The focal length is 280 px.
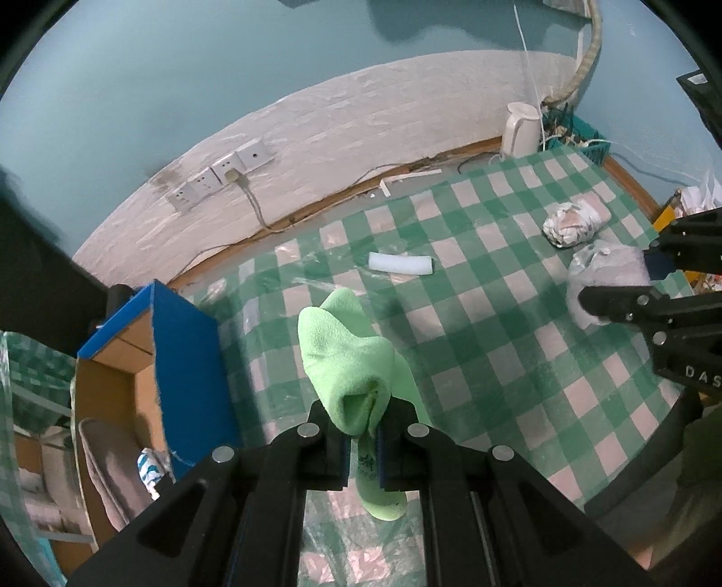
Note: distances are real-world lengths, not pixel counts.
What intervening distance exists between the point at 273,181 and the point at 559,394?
33.51 inches

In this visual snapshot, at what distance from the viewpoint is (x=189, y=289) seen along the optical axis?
0.902m

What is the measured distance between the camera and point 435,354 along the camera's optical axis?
10.09 inches

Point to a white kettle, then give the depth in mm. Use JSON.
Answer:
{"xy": [521, 129], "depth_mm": 610}

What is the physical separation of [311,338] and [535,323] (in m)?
0.243

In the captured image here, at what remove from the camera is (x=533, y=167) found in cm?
31.5

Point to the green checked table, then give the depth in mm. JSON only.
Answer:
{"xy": [488, 316], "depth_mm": 264}

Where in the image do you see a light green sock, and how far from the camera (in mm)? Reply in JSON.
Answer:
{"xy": [348, 357], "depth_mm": 104}

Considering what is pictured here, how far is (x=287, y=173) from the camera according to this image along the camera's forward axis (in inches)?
29.69

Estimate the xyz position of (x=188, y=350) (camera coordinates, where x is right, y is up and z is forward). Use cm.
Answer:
(-17.5, -4.7, 24.3)

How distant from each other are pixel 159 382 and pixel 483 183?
42.1 cm

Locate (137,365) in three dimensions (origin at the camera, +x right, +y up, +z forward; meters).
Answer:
(-0.340, -0.093, 0.316)

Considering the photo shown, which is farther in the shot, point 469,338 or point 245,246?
point 245,246

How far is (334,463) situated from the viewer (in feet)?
0.237

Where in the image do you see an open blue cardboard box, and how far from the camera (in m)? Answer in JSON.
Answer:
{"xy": [181, 361], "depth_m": 0.220}

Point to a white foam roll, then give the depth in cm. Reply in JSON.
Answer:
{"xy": [400, 263], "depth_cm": 29.1}

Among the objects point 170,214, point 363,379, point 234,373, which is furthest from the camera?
point 170,214

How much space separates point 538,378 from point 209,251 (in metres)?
0.998

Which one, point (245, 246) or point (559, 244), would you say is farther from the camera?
point (245, 246)

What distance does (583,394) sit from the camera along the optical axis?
0.194m

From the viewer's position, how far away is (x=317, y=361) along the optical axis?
107 millimetres

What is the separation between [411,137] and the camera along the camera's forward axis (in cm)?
77.7
